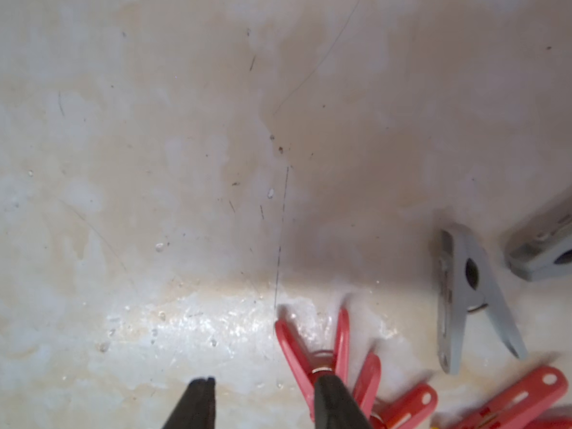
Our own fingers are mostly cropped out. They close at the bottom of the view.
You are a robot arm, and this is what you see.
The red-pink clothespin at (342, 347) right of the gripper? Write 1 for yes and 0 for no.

1

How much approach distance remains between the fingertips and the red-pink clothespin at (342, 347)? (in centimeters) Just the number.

4.0

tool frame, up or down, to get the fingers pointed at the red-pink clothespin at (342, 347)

down

